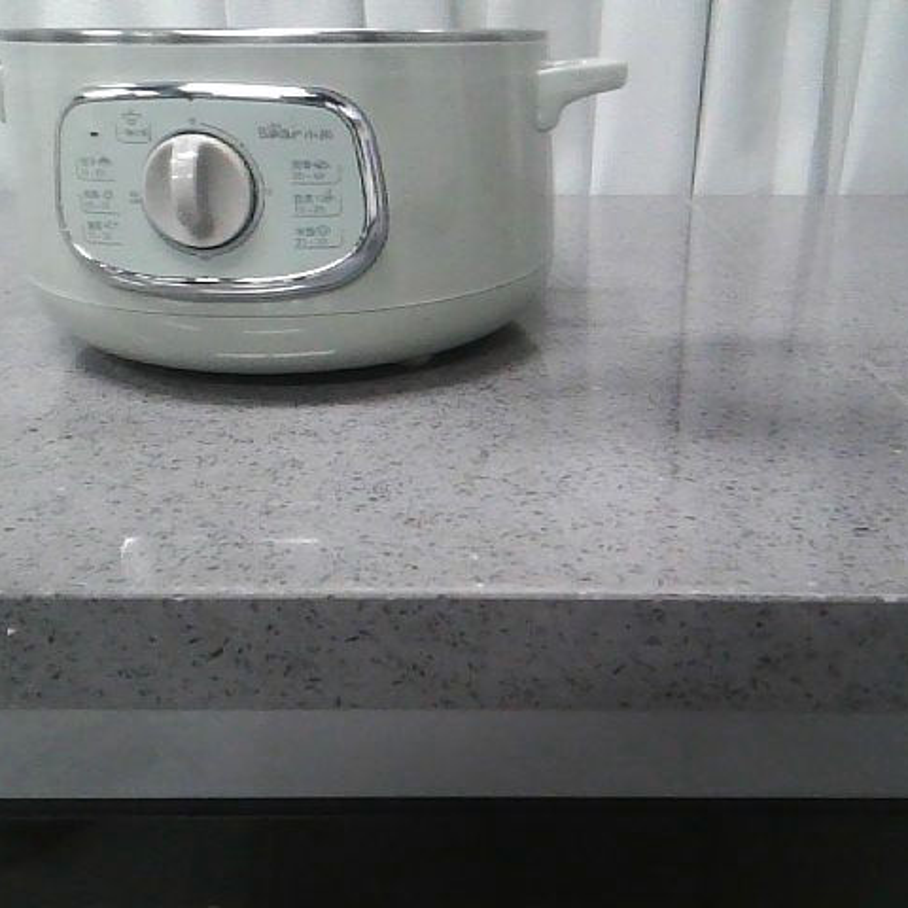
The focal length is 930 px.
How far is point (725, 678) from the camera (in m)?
0.26
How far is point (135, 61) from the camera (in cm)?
32.4
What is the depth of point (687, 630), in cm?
25.3
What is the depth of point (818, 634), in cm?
25.4
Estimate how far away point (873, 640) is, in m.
0.25
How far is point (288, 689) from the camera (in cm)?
26.2
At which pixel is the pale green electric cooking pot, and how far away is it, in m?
(244, 201), 0.325 m
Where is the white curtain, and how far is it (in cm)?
(712, 97), 80.2 cm
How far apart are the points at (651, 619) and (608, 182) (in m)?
0.65
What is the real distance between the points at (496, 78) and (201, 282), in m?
0.14
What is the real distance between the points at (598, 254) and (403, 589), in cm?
65.1
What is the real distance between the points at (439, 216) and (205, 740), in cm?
20.6
